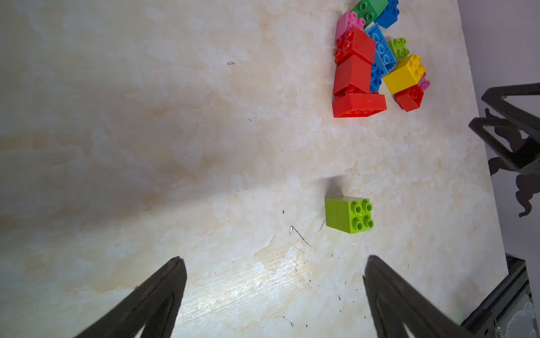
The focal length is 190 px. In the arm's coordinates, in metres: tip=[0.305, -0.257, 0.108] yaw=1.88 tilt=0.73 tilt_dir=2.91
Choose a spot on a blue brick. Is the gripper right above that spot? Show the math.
Blue brick: pixel (385, 59)
Where the gripper would land: (230, 231)
Error right in the picture ≈ 0.219 m
Error up in the picture ≈ 0.216 m
Picture right, in the arm's axes = (cos(yaw), sin(yaw)) = (cos(1.88), sin(1.88)) = (-0.304, 0.953)
Picture up, in the arm's axes = (-sin(yaw), cos(yaw)) = (-0.953, -0.304)
Move = error right * picture right + error up * picture up = 0.219 * (-0.304, 0.953) + 0.216 * (-0.953, -0.304) = (-0.272, 0.143) m
Goal = tip + move = (0.305, -0.257) + (-0.272, 0.143) = (0.033, -0.114) m
Distance to move = sqrt((-0.272)^2 + 0.143^2) = 0.307 m
Lined up (within 0.02 m)? 0.307 >= 0.02, so no
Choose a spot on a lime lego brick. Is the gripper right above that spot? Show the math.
Lime lego brick: pixel (347, 210)
Where the gripper would land: (230, 231)
Error right in the picture ≈ 0.115 m
Error up in the picture ≈ 0.017 m
Picture right, in the arm's axes = (cos(yaw), sin(yaw)) = (cos(1.88), sin(1.88)) = (-0.304, 0.953)
Picture up, in the arm's axes = (-sin(yaw), cos(yaw)) = (-0.953, -0.304)
Move = error right * picture right + error up * picture up = 0.115 * (-0.304, 0.953) + 0.017 * (-0.953, -0.304) = (-0.051, 0.104) m
Goal = tip + move = (0.305, -0.257) + (-0.051, 0.104) = (0.254, -0.153) m
Distance to move = sqrt((-0.051)^2 + 0.104^2) = 0.116 m
Lined up (within 0.02 m)? 0.116 >= 0.02, so no
